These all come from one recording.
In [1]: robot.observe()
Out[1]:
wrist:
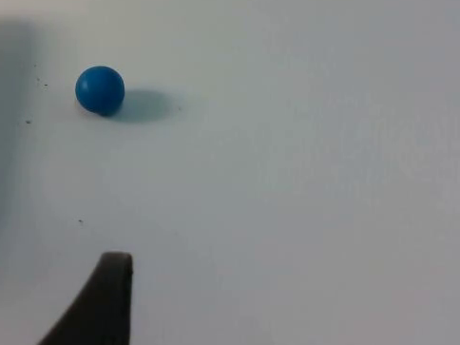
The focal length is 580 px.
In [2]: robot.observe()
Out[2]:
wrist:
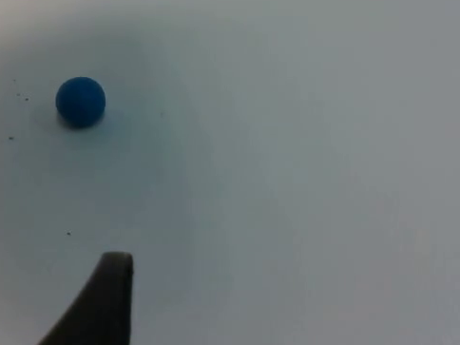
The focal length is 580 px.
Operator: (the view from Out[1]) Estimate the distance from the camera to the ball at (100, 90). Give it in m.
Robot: 0.493 meters
